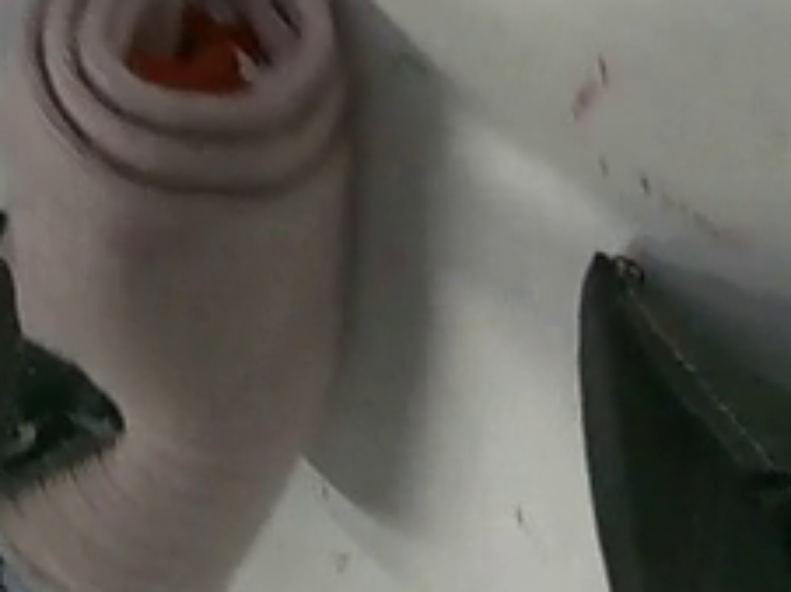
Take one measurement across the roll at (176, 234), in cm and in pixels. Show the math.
True size ≈ 4.4 cm
Edge pixels: (5, 234), (348, 234)
Size in pixels = 348 − 5 = 343 px
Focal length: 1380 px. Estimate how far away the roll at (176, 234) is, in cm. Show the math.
Distance = focal length × true size ÷ size in pixels = 1380 × 4.4 ÷ 343 = 17.7 cm
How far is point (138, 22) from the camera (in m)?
0.169
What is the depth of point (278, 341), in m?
0.179
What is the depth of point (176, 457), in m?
0.180
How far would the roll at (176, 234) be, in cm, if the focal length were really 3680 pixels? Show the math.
Distance = focal length × true size ÷ size in pixels = 3680 × 4.4 ÷ 343 = 47.2 cm
